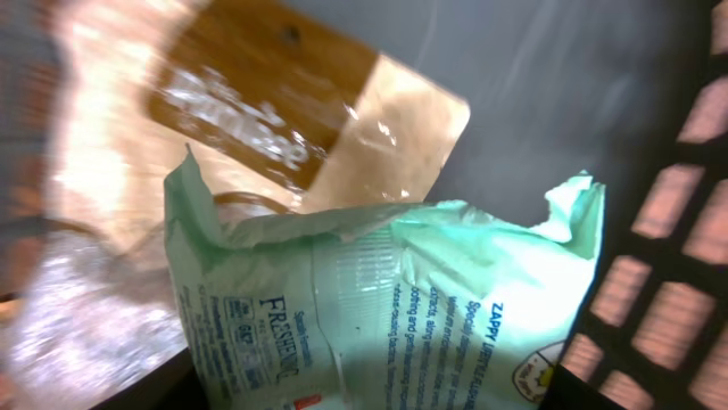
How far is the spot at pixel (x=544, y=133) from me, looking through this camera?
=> Roughly 6.1 inches.
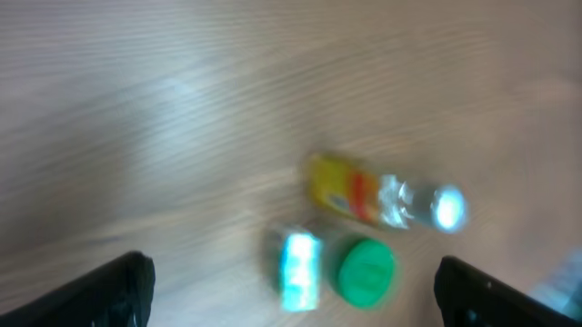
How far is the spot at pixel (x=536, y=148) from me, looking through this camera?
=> Roughly 21.1 inches.
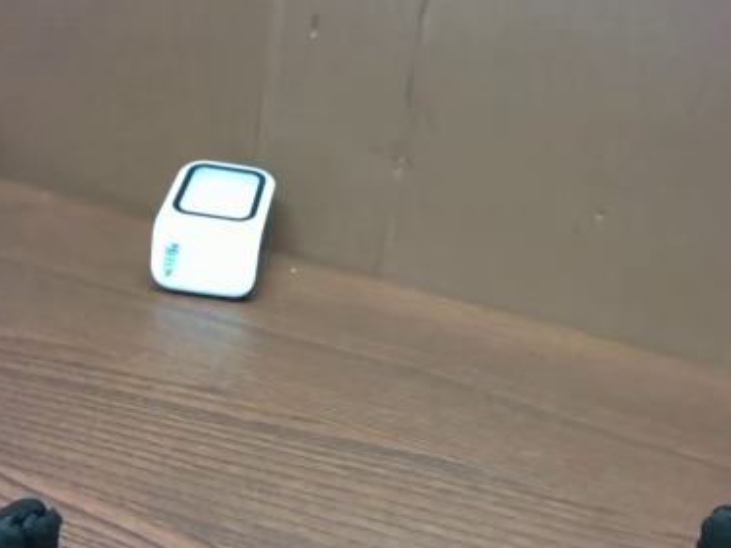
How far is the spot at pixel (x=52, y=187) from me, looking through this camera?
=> Roughly 30.0 inches.
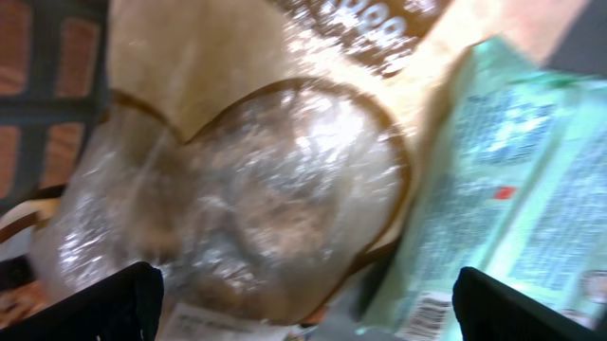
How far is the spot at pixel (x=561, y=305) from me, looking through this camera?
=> Roughly 5.1 inches.
